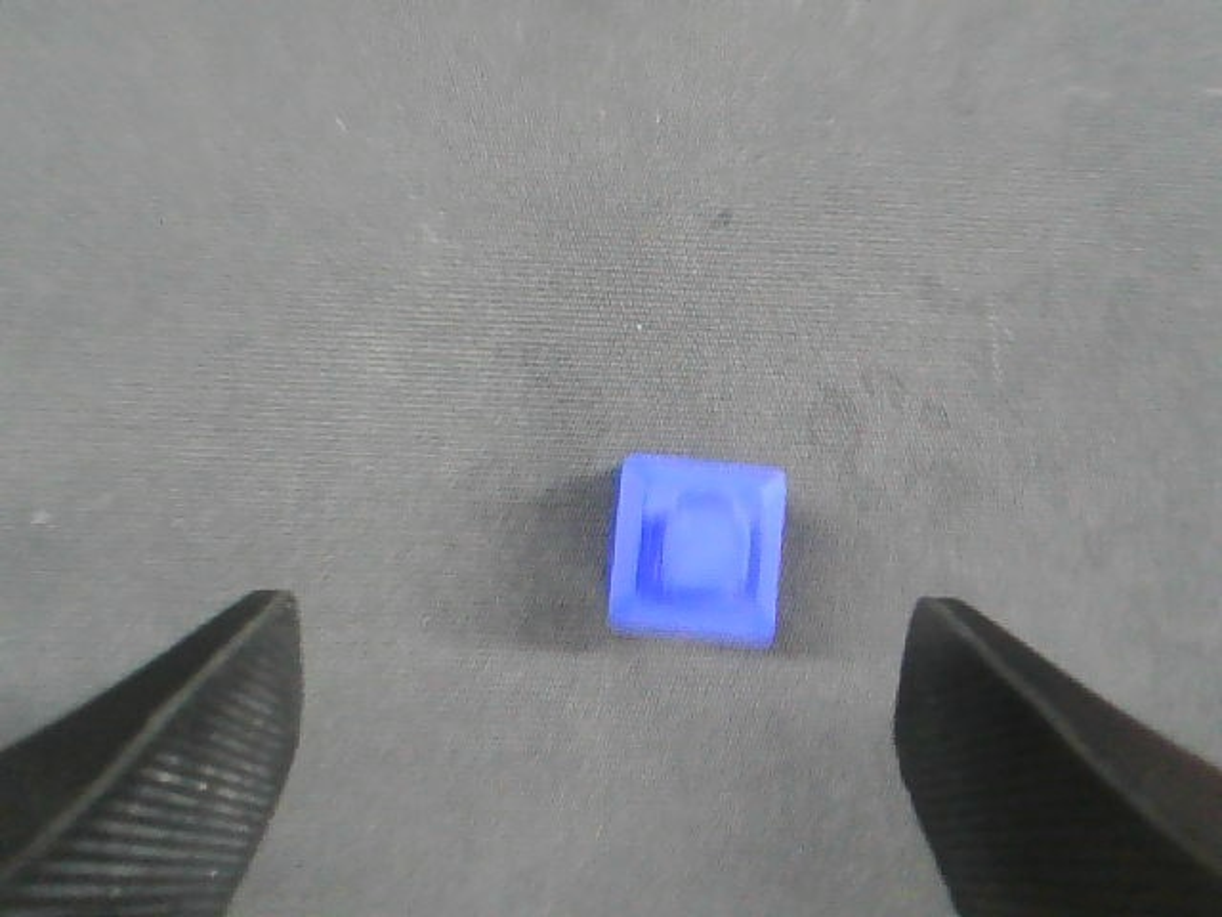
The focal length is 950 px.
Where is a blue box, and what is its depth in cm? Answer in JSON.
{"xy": [697, 524], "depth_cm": 24.6}
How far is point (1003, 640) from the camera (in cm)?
10.7
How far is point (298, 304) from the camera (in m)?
0.34
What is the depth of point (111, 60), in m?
0.34
